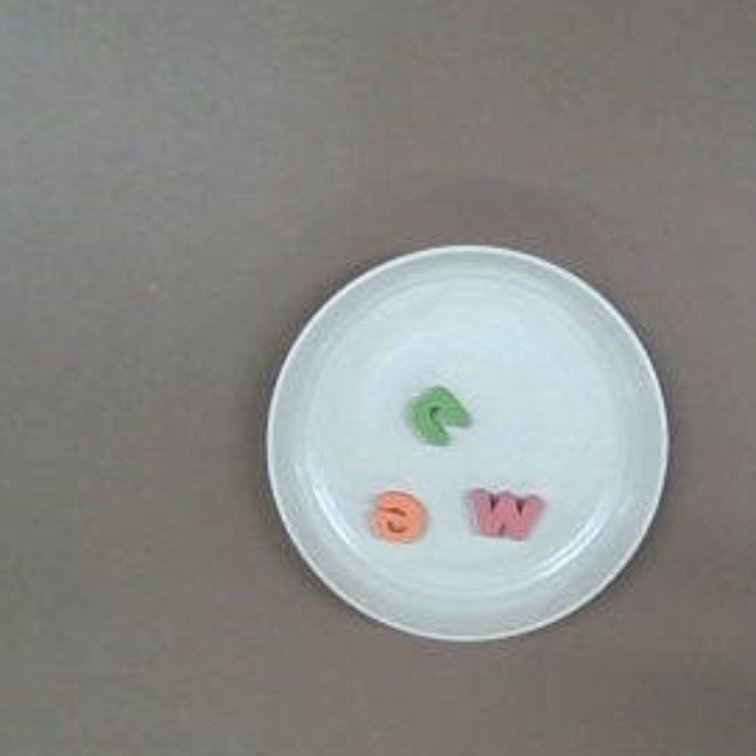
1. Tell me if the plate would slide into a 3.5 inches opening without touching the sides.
no
